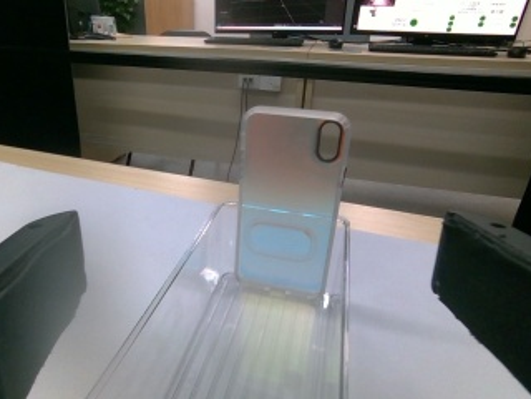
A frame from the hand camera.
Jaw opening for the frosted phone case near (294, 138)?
7.1 centimetres, roughly.

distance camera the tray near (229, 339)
It's 25.8 centimetres away.

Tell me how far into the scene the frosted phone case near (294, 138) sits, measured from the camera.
Looks like 24.9 centimetres.

